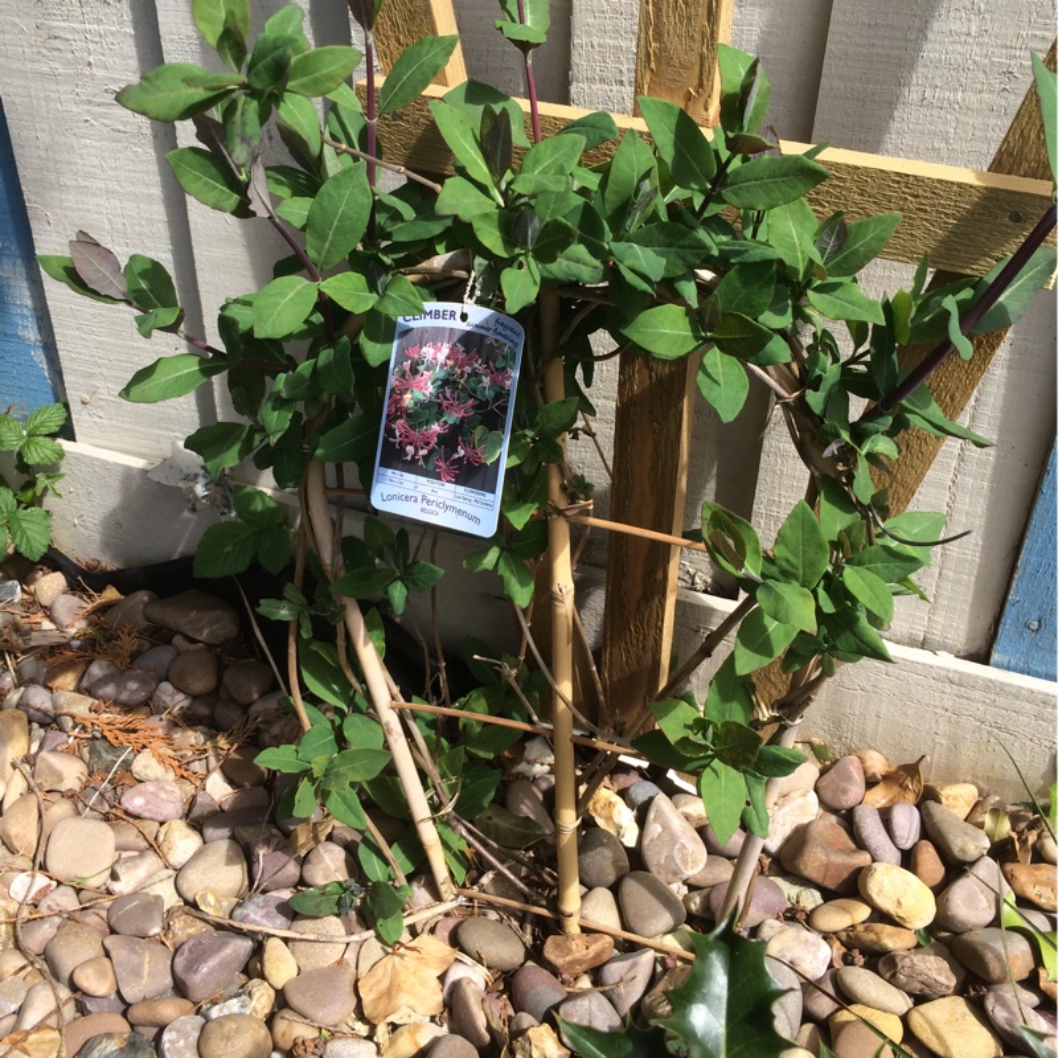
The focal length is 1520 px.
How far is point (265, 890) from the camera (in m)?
1.054
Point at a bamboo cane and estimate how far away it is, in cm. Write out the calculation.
Location: (561, 642)
Edges: (550, 292), (571, 933)
Span in the image = √((571 − 550)² + (933 − 292)²) = 641 px
Physical span ≈ 39.4 cm
Distance = focal length × physical span ÷ span in the image = 1520 × 39.4 ÷ 641 = 93.4 cm
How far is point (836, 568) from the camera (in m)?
0.814
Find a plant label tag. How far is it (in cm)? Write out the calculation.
Location: (448, 415)
Edges: (433, 524), (464, 304)
Span in the image = √((464 − 433)² + (524 − 304)²) = 222 px
Physical span ≈ 11.9 cm
Distance = focal length × physical span ÷ span in the image = 1520 × 11.9 ÷ 222 = 81.5 cm
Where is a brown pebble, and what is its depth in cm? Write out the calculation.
Location: (577, 951)
Edges: (544, 955), (612, 948)
Span in the image = √((612 − 544)² + (955 − 948)²) = 68 px
Physical span ≈ 4.5 cm
Distance = focal length × physical span ÷ span in the image = 1520 × 4.5 ÷ 68 = 100.6 cm
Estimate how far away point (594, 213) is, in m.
0.772
